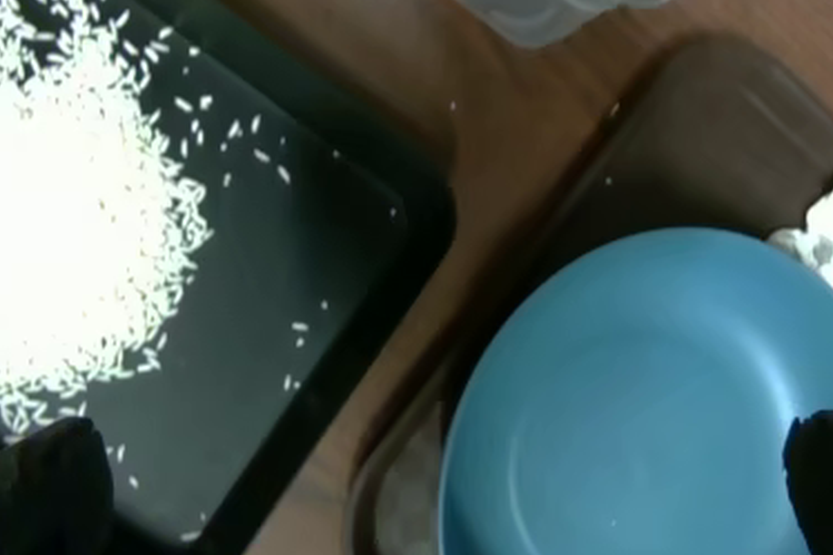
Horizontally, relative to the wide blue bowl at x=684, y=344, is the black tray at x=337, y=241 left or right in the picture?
left
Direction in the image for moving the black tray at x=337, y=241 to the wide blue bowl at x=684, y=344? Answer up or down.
down
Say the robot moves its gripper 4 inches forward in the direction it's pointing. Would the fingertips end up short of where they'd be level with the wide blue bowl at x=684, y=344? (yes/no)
Yes.
